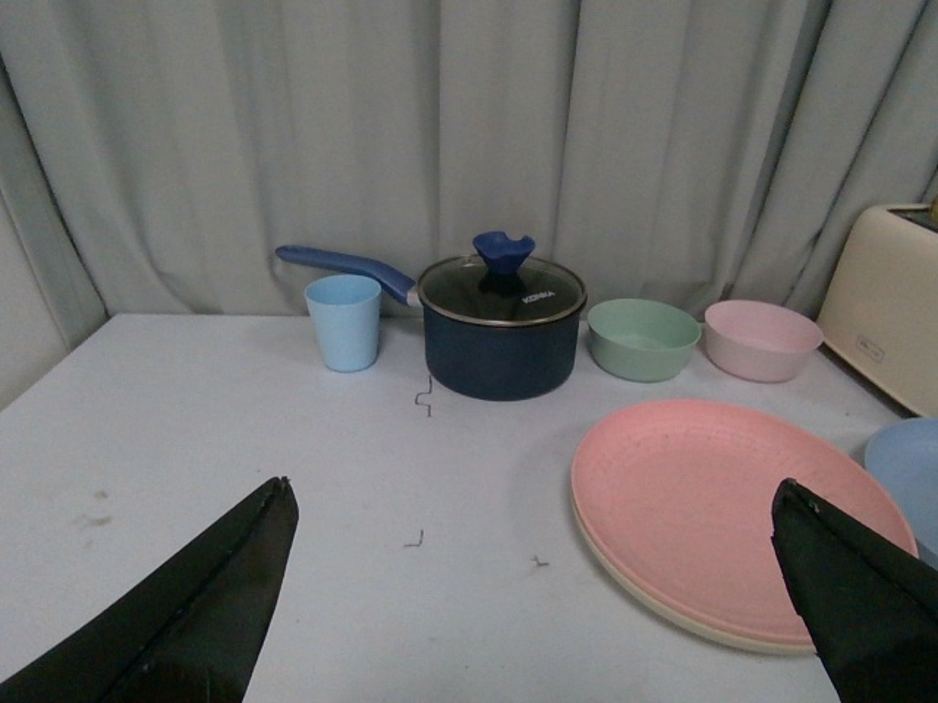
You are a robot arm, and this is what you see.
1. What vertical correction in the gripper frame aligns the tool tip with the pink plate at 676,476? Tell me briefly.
Move 247 mm down.
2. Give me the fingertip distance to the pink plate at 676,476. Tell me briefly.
That's about 408 mm.
